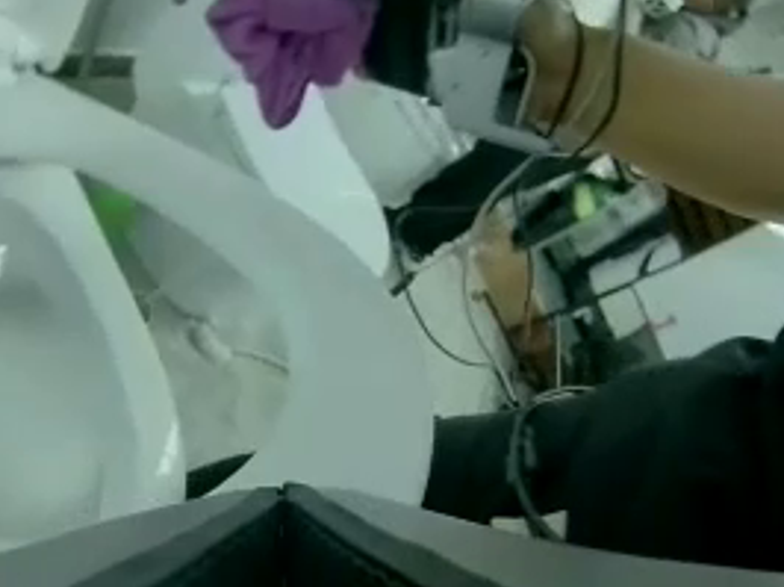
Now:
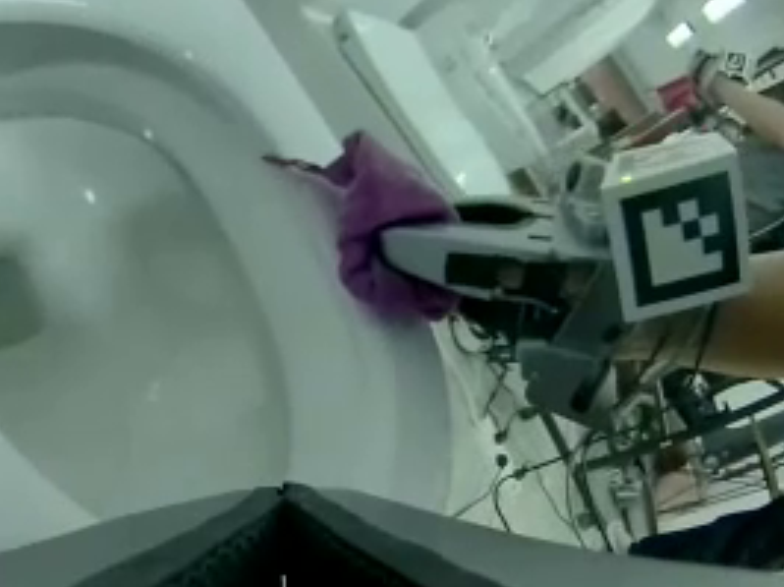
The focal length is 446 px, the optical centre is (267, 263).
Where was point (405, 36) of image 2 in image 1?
hidden
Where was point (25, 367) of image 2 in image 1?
out of view
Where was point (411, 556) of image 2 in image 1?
on the gripper
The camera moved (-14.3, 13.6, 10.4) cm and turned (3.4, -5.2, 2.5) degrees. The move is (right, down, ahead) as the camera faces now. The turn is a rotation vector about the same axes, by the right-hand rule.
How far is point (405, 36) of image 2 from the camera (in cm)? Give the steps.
Match in image 1: hidden, so can't triangulate
Estimated depth ≈ 80.5 cm
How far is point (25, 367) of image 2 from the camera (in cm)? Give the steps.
Match in image 1: out of view, so can't triangulate
Estimated depth ≈ 39.1 cm
